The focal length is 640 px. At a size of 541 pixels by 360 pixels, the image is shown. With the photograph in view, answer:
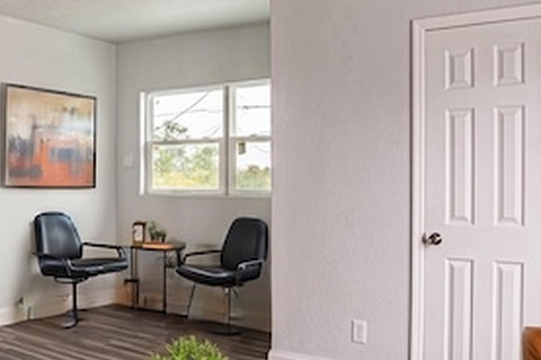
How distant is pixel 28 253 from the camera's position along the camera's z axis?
570 centimetres

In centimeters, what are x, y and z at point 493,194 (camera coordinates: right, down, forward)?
(121, 8, 354)

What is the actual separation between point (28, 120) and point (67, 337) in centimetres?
195

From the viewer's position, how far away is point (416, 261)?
3.74m

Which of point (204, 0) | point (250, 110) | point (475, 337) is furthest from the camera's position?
point (250, 110)

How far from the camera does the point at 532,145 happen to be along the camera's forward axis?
344cm

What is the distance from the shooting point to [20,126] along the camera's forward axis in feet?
18.3

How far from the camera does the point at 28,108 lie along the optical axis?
18.5ft

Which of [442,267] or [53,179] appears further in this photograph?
[53,179]

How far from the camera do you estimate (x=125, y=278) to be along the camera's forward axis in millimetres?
6406

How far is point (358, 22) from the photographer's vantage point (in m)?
3.96

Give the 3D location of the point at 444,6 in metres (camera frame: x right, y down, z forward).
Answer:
(0.98, -0.97, 3.68)

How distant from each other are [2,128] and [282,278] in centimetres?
290

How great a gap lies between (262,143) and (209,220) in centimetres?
89

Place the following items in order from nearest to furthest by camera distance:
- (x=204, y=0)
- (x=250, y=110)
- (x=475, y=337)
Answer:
(x=475, y=337)
(x=204, y=0)
(x=250, y=110)

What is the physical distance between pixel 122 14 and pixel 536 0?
10.7 ft

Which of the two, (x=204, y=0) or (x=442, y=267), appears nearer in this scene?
(x=442, y=267)

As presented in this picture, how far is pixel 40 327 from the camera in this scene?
536 centimetres

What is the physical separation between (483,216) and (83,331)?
3.35 meters

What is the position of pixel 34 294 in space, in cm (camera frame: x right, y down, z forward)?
(-214, 103, 572)

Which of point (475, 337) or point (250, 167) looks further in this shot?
point (250, 167)

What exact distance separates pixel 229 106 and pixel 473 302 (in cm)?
304

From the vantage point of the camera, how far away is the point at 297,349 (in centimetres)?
418
